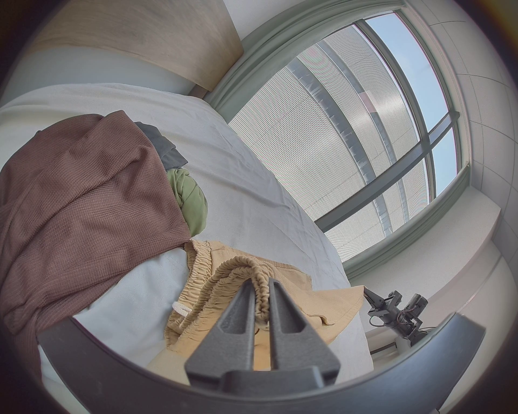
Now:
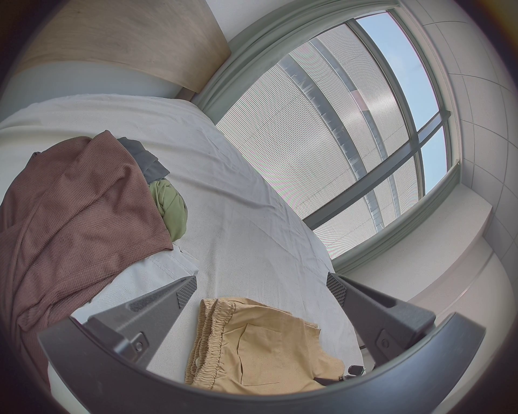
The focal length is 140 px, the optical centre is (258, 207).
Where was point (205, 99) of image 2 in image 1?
[217, 98]
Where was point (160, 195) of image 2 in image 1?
[179, 184]
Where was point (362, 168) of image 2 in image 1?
[371, 171]
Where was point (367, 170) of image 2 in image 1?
[375, 172]
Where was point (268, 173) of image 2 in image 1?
[280, 174]
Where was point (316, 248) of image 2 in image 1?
[328, 251]
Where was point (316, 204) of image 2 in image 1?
[328, 206]
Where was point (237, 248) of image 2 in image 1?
[257, 248]
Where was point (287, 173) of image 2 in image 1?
[299, 173]
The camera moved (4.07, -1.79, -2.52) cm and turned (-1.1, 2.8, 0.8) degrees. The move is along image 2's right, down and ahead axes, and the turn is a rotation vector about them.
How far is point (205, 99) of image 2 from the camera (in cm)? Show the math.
In image 1: (217, 98)
Lens distortion: too large to triangulate
Depth by eye ≈ 82.4 cm
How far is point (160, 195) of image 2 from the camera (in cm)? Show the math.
In image 1: (179, 184)
Lens distortion: too large to triangulate
Depth by eye ≈ 22.2 cm
